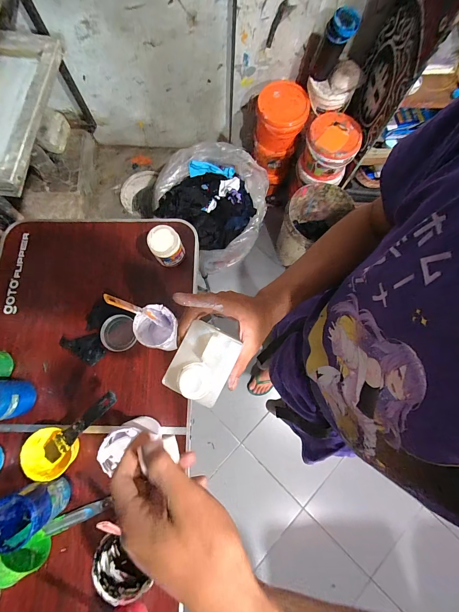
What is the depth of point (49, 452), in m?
0.651
